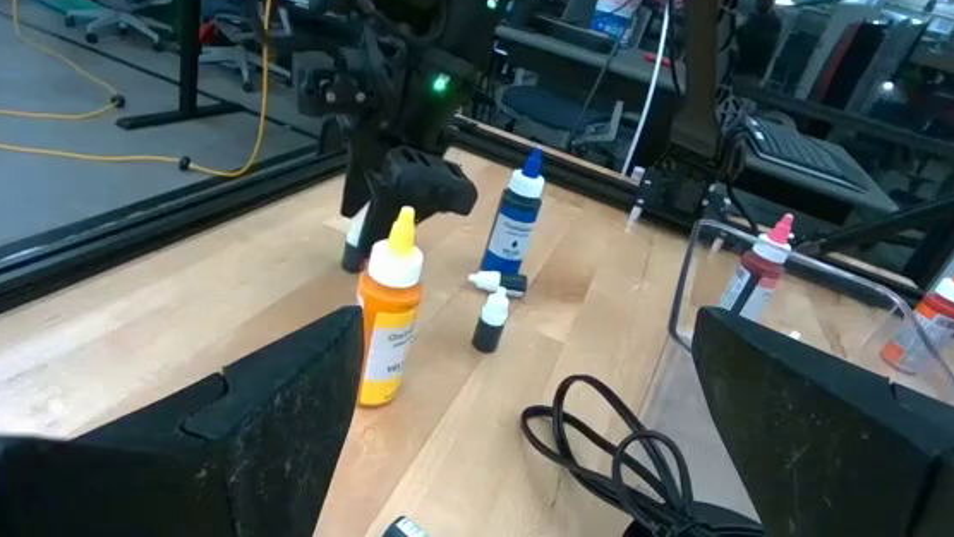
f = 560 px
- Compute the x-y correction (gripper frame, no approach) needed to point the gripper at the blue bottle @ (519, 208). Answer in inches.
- 1.3 inches to the right, 3.1 inches down
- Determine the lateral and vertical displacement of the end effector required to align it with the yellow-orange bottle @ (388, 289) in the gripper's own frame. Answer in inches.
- 2.0 inches to the left, 2.8 inches down
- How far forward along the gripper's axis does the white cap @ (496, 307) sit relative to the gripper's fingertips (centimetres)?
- 26.0 centimetres
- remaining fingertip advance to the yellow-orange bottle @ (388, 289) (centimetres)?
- 16.9 centimetres
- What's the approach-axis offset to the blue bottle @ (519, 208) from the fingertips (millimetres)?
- 339 millimetres
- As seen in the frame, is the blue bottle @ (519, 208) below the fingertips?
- no
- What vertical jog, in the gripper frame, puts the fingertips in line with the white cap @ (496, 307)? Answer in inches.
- 5.1 inches down
